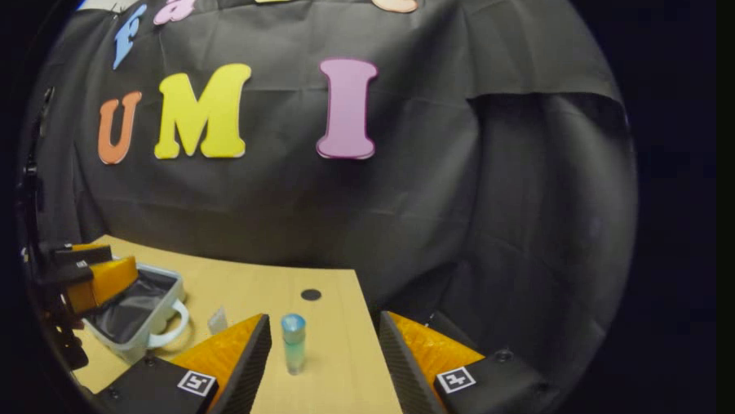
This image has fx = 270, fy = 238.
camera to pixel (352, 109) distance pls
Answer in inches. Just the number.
28
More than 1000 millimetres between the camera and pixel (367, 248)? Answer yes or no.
No.
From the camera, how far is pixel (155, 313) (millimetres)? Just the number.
381
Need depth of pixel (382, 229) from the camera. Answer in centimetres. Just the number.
83
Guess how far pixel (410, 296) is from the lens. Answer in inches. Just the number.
37
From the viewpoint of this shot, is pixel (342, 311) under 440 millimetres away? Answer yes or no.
No.
